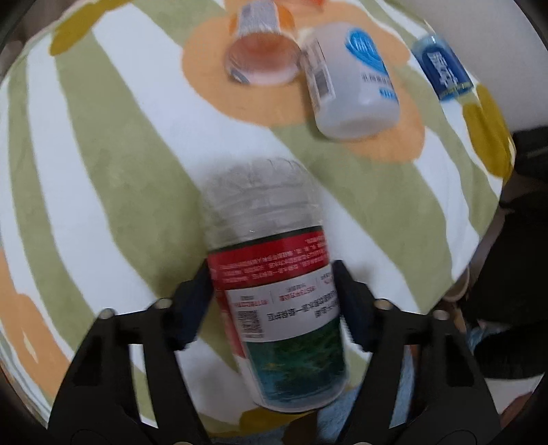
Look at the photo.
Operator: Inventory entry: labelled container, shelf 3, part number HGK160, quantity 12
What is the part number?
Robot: The part number is HGK160.
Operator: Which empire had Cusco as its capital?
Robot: The Inca Empire
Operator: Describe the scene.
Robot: A container with a red, white and green label is between the dark gripper fingers, above a green and white striped cloth. A few smaller containers in orange, white and blue sit near the top of the view.
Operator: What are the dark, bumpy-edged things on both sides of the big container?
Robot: They are the fingers of the gripper.
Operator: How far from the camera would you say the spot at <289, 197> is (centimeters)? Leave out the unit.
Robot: 9
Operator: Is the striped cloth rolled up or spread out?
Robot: Spread out
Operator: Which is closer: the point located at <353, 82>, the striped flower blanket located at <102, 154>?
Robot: point located at <353, 82>
